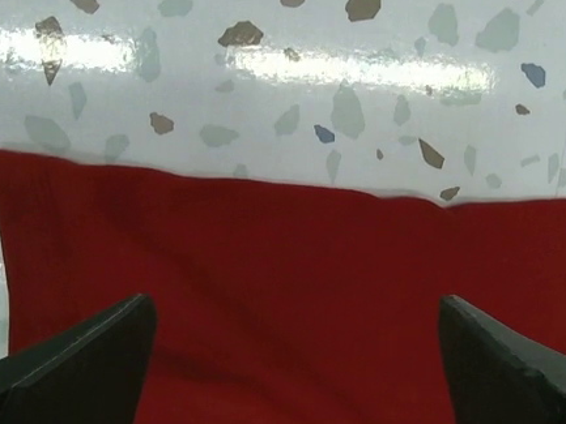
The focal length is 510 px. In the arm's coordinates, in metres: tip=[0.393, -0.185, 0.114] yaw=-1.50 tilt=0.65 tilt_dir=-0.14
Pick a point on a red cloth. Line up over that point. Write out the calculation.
Red cloth: at (294, 407)
Spot straight below the gripper: (269, 229)
Gap right in the image ~ 0.011 m
Gap up in the image ~ -0.094 m
Image right, in the arm's axes = (cos(yaw), sin(yaw)) = (cos(-1.50), sin(-1.50)) = (0.071, -0.997)
Image up, in the arm's axes = (-sin(yaw), cos(yaw)) = (0.997, 0.071)
Move = gap right * image right + gap up * image up = 0.011 * (0.071, -0.997) + (-0.094) * (0.997, 0.071) = (-0.093, -0.018) m
New position = tip + move = (0.393, -0.185) + (-0.093, -0.018) = (0.300, -0.203) m
Length of the move = sqrt((-0.093)**2 + (-0.018)**2) = 0.095 m
Already lined up (within 0.02 m)? 0.095 >= 0.02, so no
